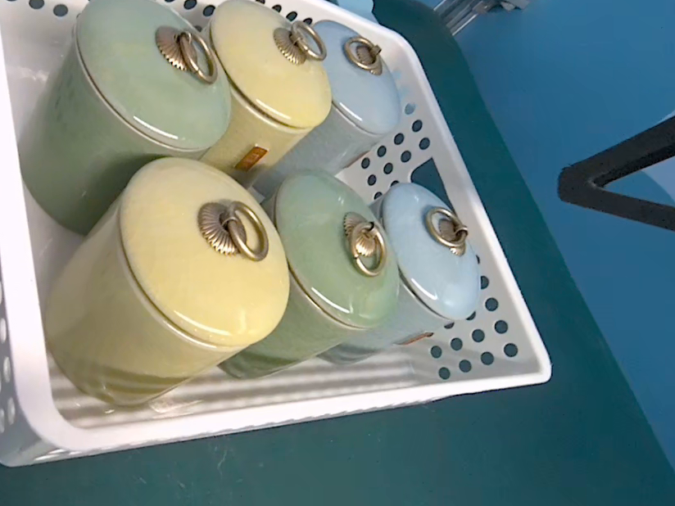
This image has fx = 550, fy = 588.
**Depth to the spot at [188, 478], please.
A: 44 cm
B: 75 cm
C: 25 cm**
C

**Looking at this photo, what's the depth of the spot at [221, 398]?
A: 18 cm
B: 29 cm**
B

**Are the camera and the spot at [83, 384] more than 40 cm apart?
A: No
B: Yes**
A

**How far is the spot at [131, 356] from me, looking through this camera?
A: 10 cm
B: 20 cm**
B

**Give the 3D distance separating the spot at [83, 384] and the spot at [496, 35].
A: 235 cm
B: 42 cm
C: 133 cm
D: 75 cm**
D

**The spot at [450, 50]: less than 37 cm from camera?
A: No
B: Yes**
A

